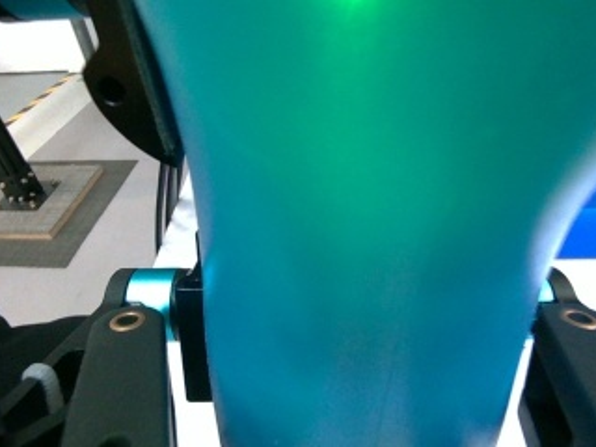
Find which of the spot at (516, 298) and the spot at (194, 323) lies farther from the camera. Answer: spot at (194, 323)
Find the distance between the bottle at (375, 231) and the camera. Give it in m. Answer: 0.048
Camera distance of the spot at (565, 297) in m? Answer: 0.084
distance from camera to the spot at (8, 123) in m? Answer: 2.327
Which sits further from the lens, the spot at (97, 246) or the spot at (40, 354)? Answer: spot at (97, 246)
